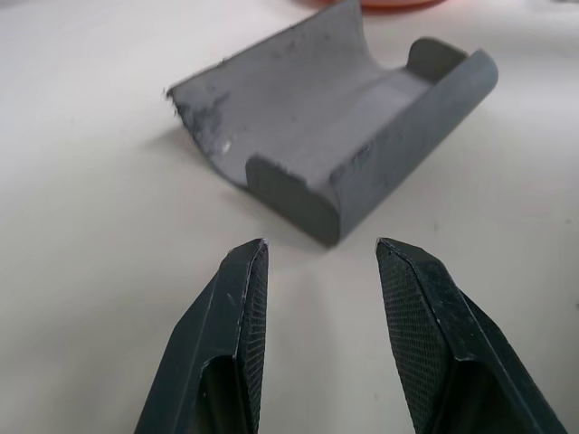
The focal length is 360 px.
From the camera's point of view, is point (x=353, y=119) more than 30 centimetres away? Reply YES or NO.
NO.
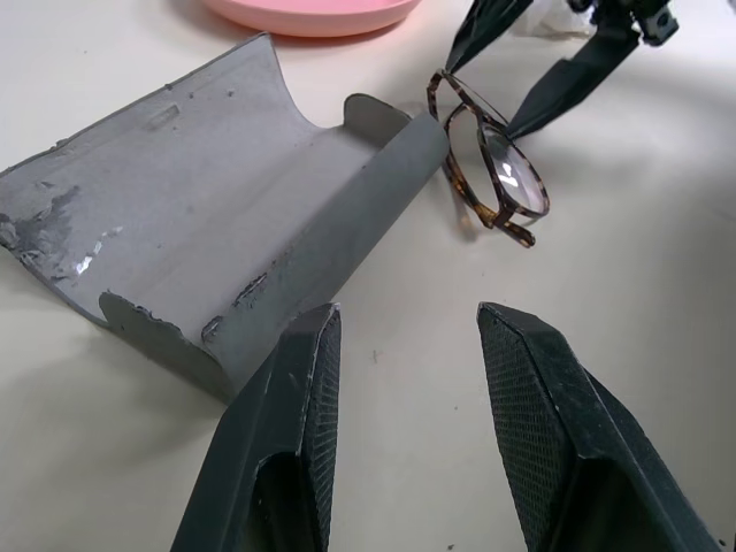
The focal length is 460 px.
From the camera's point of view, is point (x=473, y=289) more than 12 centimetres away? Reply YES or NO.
YES.
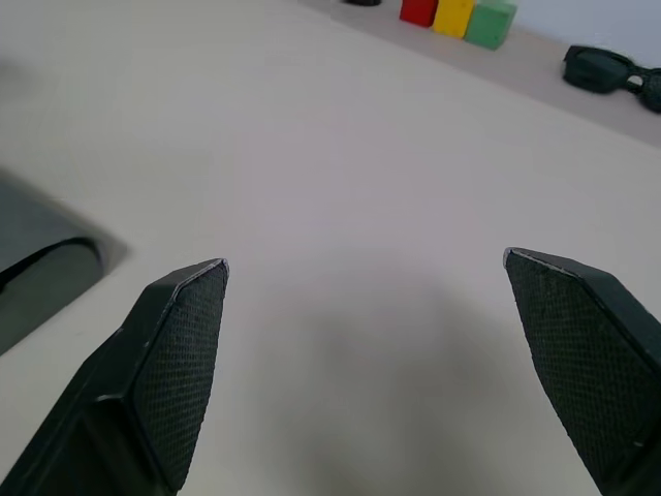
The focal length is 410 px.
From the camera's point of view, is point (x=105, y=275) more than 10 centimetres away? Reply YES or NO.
YES.
